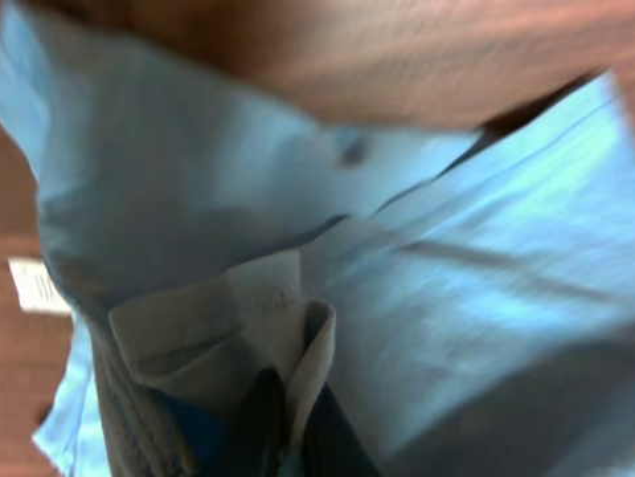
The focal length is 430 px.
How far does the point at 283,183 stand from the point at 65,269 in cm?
9.3

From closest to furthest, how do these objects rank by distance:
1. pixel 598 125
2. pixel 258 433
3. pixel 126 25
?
pixel 258 433 < pixel 126 25 < pixel 598 125

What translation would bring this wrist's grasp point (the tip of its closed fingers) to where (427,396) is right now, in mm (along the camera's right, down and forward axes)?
(59, 42, 113)

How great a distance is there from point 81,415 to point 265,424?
192mm

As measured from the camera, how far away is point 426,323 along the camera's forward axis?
7.63 inches

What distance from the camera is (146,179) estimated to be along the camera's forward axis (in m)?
0.152

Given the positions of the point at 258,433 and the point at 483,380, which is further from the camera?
the point at 483,380

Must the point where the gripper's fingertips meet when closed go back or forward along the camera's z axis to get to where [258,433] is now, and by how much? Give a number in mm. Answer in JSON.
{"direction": "back", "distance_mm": 30}

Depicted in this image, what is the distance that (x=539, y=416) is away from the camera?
21.9 centimetres

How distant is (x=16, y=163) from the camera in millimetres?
148

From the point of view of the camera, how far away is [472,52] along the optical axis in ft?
0.449

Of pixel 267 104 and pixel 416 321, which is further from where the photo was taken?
pixel 416 321

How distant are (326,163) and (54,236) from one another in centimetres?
10.8

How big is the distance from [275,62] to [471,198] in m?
0.086

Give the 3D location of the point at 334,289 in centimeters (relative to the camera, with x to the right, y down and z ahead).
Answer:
(0.7, 2.1, 18.1)

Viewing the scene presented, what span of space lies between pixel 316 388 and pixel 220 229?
0.096m

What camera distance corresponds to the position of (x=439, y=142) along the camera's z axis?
153mm

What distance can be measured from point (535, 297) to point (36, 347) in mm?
228

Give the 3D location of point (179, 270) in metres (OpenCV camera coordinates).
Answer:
(-0.056, 0.013, 0.171)

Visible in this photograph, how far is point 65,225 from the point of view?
0.525 ft

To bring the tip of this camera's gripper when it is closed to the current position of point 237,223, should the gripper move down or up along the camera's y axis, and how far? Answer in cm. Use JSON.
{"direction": "up", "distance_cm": 4.0}

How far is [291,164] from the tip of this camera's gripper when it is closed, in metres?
0.084

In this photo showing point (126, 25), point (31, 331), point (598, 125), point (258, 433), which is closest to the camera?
point (258, 433)

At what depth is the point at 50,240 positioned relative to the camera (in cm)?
16.1

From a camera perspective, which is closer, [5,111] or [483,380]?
[5,111]

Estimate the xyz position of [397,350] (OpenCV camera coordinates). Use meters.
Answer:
(0.036, 0.051, 0.198)

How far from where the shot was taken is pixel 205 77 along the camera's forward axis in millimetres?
136
